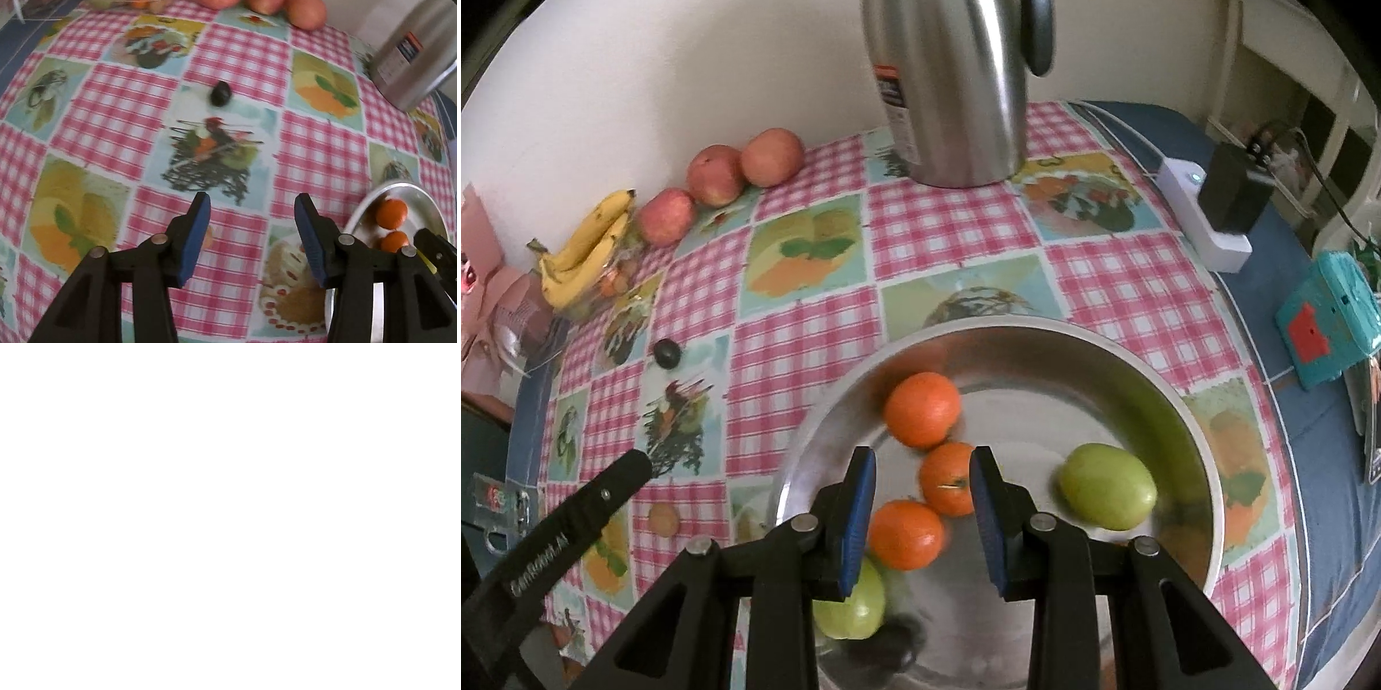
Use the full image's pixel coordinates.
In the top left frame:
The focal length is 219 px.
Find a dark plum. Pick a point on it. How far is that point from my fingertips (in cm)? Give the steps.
Where the fingertips would meet: pixel (250, 196), depth ≈ 13.1 cm
Dark plum: pixel (220, 93), depth ≈ 21.9 cm
Ahead = object depth - fingertip depth = 21.9 - 13.1 = 8.8 cm
Right of the fingertips ≈ -3.0 cm
Down from the fingertips ≈ -8.2 cm
Straight-line distance = sqrt(ahead^2 + right^2 + down^2) = sqrt(8.8^2 + (-3.0)^2 + (-8.2)^2) = 12.4 cm
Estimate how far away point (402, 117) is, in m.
0.314
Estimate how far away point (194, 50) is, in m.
0.260
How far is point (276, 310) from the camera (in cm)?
15.5
